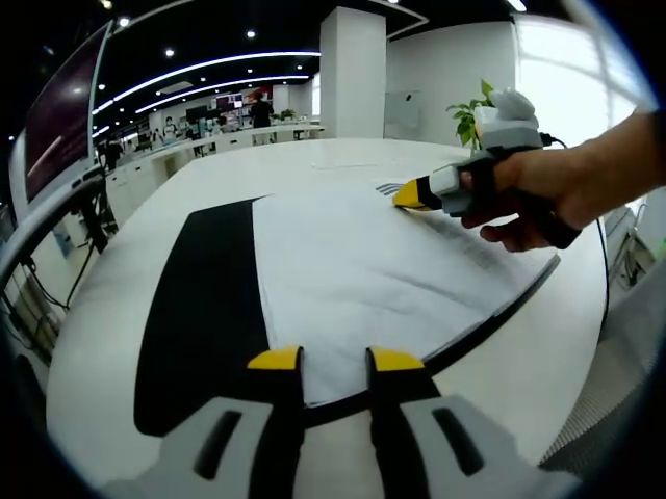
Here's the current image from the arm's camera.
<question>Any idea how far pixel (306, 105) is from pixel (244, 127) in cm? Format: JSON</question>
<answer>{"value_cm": 314.5}</answer>
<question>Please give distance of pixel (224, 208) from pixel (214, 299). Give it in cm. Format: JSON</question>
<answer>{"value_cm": 19.4}</answer>
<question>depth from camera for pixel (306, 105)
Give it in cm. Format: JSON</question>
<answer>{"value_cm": 598.2}</answer>
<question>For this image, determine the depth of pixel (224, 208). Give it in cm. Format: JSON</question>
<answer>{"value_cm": 30.2}</answer>
